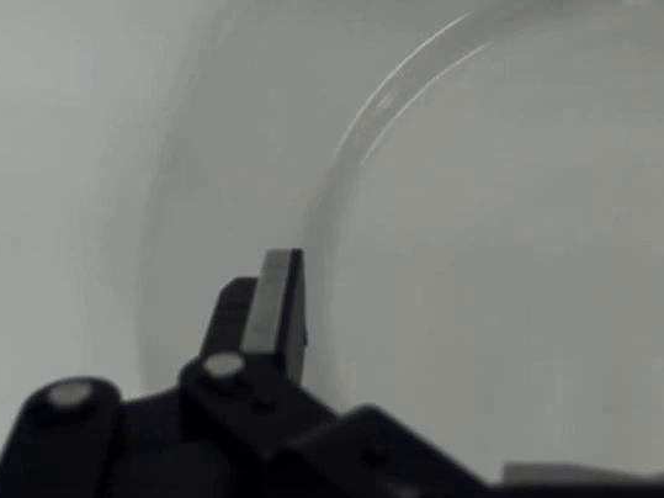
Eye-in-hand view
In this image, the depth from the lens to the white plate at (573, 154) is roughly 21.1 cm.
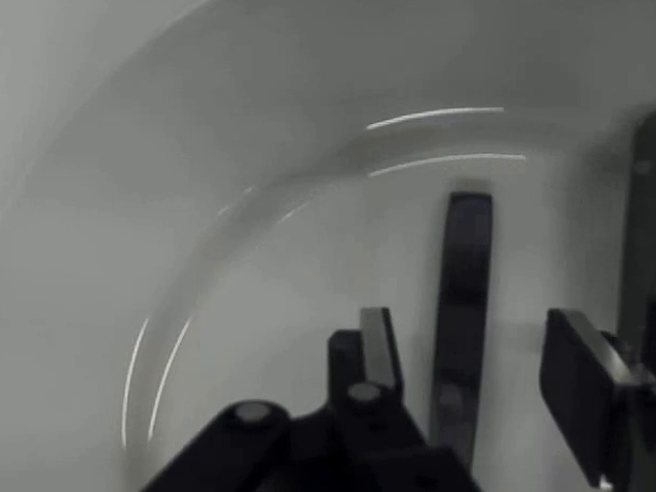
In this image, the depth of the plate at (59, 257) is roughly 17.3 cm.
